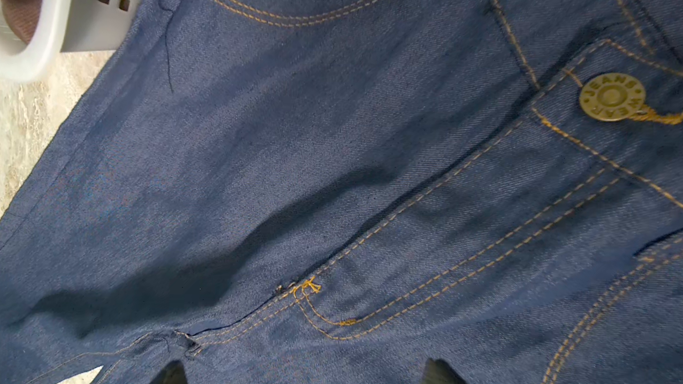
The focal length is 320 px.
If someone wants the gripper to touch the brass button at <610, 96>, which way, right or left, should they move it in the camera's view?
Right
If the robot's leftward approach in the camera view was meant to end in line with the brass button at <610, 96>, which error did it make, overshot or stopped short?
Overshot
